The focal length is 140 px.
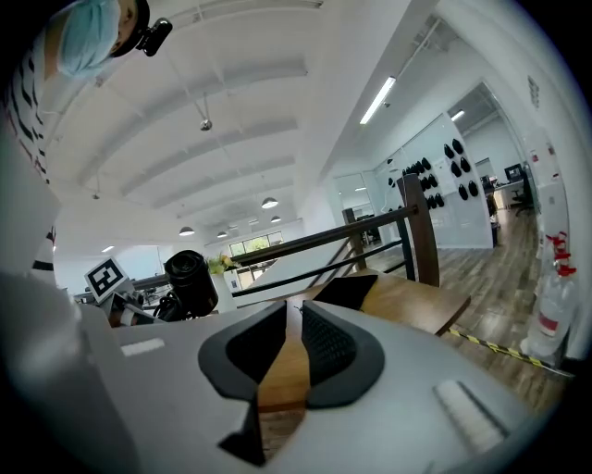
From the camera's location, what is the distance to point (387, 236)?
3680 mm

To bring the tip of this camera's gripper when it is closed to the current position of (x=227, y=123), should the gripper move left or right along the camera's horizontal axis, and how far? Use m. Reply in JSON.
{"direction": "left", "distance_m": 1.593}

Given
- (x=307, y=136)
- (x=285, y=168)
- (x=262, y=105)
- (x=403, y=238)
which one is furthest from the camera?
(x=285, y=168)

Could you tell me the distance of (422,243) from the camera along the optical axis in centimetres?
106.4

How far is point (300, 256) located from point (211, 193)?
4.388 meters

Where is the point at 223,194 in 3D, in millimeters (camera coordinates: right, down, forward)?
(-2753, -1517, 5166)

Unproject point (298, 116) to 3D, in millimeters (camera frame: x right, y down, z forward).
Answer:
(154, -3130, 3125)

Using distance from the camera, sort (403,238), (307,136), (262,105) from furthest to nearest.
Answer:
(307,136) → (262,105) → (403,238)

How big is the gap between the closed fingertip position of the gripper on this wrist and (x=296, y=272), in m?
2.437

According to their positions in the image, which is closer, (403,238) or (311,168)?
(403,238)

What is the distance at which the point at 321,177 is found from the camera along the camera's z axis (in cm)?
340.2

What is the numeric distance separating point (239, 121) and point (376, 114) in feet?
11.476

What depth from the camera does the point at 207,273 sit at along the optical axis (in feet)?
0.763

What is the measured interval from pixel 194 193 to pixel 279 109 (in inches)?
154.68

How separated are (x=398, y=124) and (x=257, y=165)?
14.041 ft

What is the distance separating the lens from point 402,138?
250.8 cm

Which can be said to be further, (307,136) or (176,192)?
(176,192)

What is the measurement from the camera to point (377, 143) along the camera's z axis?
3245 millimetres

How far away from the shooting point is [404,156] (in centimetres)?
276.1

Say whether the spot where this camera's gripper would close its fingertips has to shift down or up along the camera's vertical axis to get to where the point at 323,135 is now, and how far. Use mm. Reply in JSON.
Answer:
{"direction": "up", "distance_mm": 1959}

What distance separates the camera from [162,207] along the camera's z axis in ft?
13.738

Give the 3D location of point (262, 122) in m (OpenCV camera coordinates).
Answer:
(-0.786, -2.862, 3.053)

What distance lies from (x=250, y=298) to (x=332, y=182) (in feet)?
11.654

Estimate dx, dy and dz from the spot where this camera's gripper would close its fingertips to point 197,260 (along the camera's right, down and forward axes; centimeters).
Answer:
(-16.5, -0.3, 11.7)

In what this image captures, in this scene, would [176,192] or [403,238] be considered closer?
[403,238]

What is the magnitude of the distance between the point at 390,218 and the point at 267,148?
4.125 meters

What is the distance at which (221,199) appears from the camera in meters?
5.283
